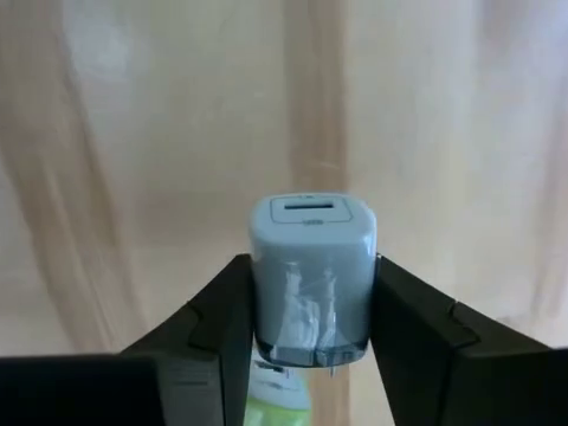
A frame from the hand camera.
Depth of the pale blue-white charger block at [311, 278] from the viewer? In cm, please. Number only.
8.4

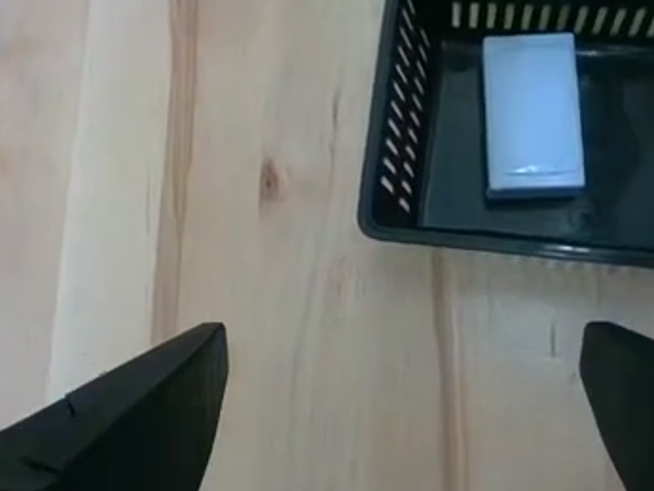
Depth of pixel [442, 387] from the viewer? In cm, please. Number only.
23.2

